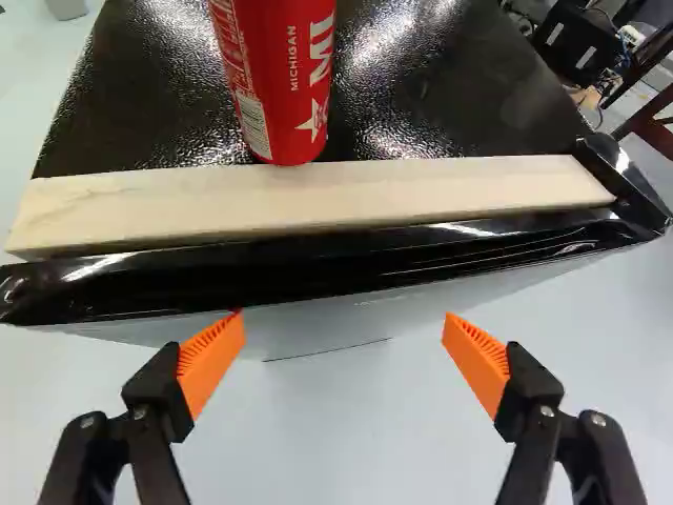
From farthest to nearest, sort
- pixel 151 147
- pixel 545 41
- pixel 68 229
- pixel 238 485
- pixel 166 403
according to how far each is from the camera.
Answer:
pixel 545 41 > pixel 238 485 > pixel 151 147 > pixel 68 229 > pixel 166 403

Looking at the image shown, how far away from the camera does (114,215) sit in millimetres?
151

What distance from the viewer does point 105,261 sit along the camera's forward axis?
14.6 cm

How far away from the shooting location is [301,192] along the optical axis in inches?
6.77

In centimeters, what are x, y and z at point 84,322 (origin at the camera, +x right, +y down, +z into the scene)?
(-15.7, 3.6, 14.8)

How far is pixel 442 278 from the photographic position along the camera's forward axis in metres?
0.19

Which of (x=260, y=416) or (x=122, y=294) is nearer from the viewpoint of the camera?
(x=122, y=294)

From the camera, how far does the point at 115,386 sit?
74.2cm

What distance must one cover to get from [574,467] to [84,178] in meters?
0.30

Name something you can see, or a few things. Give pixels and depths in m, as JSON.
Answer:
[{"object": "wooden strip", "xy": [317, 200], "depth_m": 0.171}]

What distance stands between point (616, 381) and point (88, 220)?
5.336ft

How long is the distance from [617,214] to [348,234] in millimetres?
241

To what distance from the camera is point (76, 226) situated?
0.479 ft

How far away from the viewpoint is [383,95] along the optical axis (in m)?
0.23

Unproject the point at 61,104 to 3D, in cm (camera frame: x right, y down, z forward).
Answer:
(-21.5, -12.0, 18.1)

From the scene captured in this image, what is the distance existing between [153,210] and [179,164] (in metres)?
0.04

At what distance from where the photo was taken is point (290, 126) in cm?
15.3

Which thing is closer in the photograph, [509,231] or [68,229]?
[68,229]
